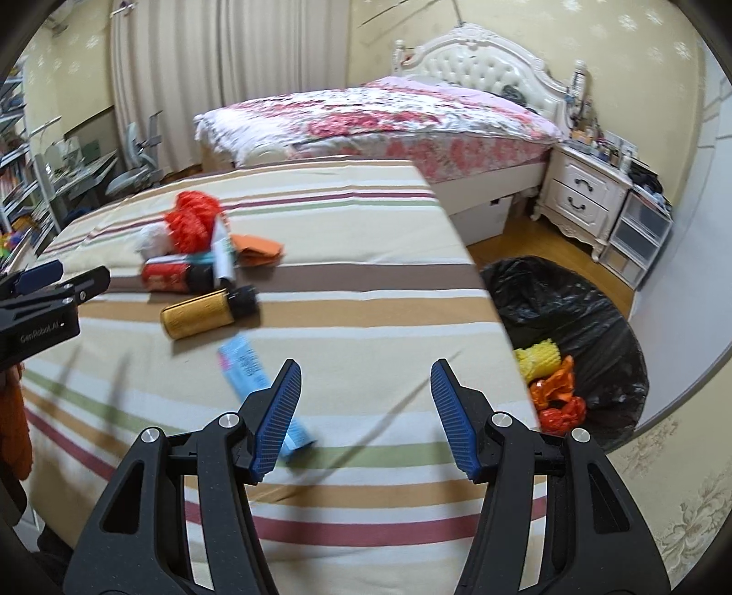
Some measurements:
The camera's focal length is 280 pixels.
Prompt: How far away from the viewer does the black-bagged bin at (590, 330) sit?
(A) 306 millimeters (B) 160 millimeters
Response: A

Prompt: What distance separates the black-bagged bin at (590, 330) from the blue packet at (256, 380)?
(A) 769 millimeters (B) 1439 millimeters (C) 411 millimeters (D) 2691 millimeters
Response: C

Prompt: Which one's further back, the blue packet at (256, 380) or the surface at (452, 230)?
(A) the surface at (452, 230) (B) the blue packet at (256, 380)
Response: A

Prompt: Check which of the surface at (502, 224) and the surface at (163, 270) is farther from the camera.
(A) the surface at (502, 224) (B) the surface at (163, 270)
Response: A

